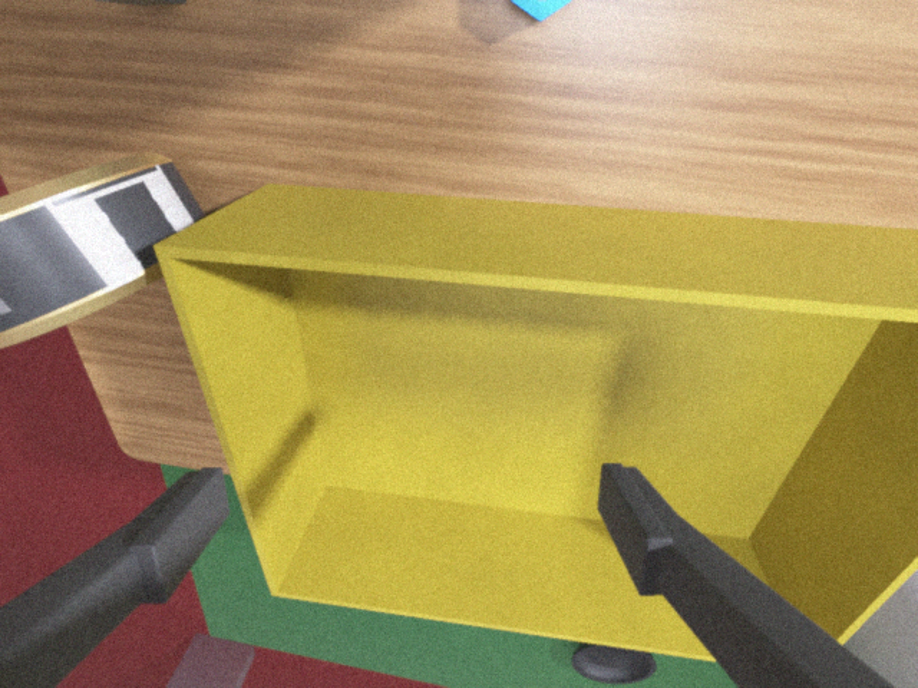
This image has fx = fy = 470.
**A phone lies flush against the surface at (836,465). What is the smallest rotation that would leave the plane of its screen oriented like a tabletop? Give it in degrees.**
90°

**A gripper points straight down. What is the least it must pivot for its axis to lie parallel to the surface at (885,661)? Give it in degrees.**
0°

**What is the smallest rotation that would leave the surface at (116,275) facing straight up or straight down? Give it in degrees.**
57°

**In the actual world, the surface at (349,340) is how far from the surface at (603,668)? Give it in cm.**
32.4 cm

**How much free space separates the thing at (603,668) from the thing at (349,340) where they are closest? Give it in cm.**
11.6 cm

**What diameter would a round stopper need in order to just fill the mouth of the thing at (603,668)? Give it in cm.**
5.2 cm

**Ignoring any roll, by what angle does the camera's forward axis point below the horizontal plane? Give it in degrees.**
57°

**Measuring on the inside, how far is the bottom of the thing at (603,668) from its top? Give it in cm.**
0.7 cm

